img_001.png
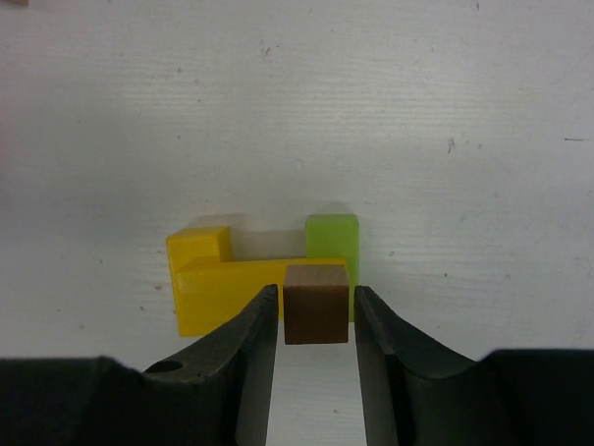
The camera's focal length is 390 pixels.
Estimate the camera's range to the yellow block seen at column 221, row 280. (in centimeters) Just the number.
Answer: 17.1
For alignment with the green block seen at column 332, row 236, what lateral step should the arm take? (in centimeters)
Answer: 0.6 right
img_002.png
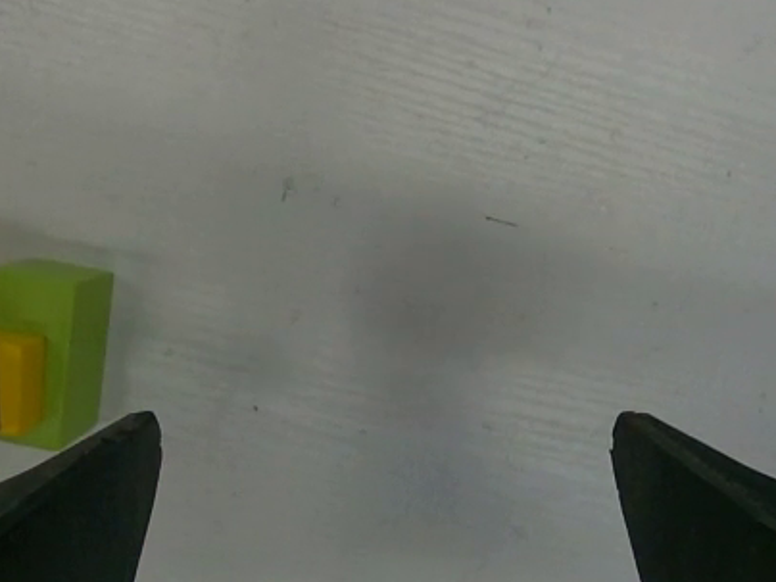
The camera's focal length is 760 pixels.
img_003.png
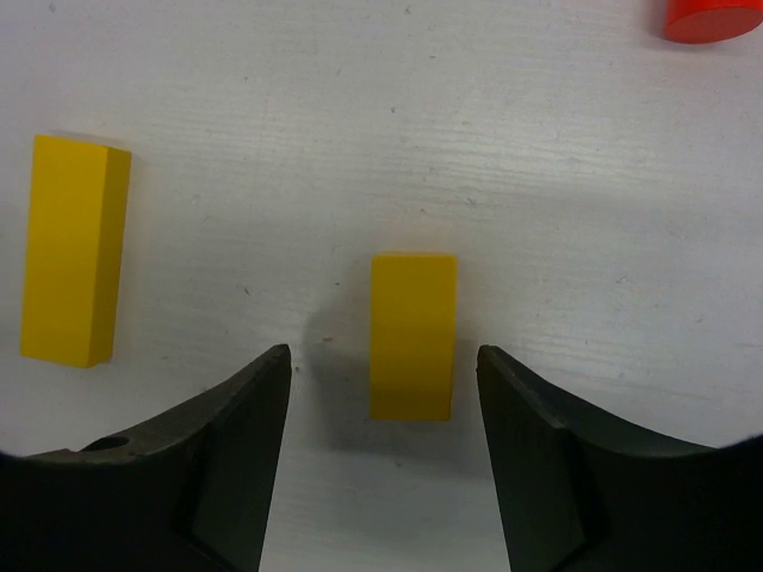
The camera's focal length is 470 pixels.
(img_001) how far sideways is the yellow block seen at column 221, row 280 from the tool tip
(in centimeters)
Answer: 4.3 left
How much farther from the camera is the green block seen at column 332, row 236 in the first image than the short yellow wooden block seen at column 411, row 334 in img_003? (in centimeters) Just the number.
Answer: 4.0
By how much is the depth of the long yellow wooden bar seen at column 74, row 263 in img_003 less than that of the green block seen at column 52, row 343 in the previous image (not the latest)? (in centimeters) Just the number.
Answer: 5.5
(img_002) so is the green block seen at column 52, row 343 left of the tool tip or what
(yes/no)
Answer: Yes
